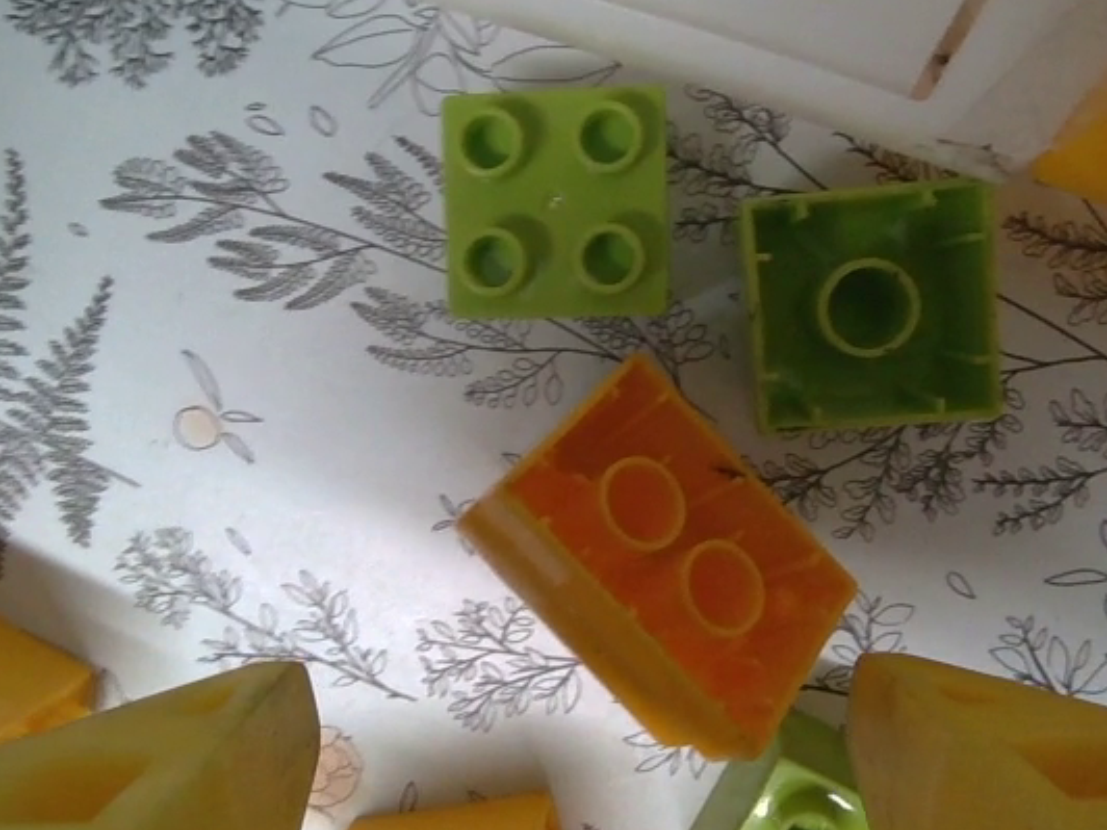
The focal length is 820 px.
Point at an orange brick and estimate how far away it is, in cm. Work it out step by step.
Position in the image: (637, 533)
Edge pixels: (547, 439), (791, 697)
Size in the image = √((791 − 547)² + (697 − 439)²) = 355 px
Physical size ≈ 4.6 cm
Depth = focal length × physical size / size in the image = 820 × 4.6 / 355 = 10.6 cm
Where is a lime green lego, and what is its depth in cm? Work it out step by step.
Position in the image: (554, 169)
Edge pixels: (553, 90), (560, 316)
Size in the image = √((560 − 553)² + (316 − 90)²) = 226 px
Physical size ≈ 3.1 cm
Depth = focal length × physical size / size in the image = 820 × 3.1 / 226 = 11.2 cm
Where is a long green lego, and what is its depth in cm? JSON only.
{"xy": [781, 822], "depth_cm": 11.8}
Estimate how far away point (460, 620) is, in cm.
14.2
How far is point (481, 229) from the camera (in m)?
0.113
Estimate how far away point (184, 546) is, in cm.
14.7
